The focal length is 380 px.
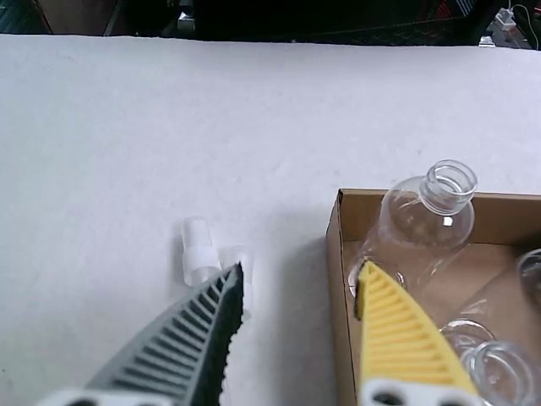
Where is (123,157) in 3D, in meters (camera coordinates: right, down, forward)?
(-0.105, -0.031, 0.291)

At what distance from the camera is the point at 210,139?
30.5cm

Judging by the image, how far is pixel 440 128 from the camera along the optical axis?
12.84 inches

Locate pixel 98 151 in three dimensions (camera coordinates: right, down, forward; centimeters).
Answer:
(-12.5, -3.6, 29.2)

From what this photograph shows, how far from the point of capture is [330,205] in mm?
280

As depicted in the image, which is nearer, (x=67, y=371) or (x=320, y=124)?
(x=67, y=371)

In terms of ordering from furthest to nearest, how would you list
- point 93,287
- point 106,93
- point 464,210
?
1. point 106,93
2. point 93,287
3. point 464,210

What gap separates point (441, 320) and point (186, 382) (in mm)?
196

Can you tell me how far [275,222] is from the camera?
269 millimetres

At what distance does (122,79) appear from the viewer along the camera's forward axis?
337mm

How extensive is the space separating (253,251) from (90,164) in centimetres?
13.9

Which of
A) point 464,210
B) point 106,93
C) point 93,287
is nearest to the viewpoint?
point 464,210

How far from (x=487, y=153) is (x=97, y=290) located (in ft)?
1.02

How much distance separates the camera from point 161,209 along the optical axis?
0.27 meters

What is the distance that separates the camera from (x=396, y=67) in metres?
0.36

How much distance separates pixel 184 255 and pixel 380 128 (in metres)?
0.19

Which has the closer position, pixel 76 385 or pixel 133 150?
pixel 76 385

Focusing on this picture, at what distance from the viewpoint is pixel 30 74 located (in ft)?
1.10

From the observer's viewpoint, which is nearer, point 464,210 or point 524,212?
point 464,210

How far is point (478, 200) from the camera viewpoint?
23.4cm

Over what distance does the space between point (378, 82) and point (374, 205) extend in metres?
0.17

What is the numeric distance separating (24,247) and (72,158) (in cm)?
7.4

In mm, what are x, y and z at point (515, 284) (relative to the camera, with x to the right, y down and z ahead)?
(163, 55, 249)
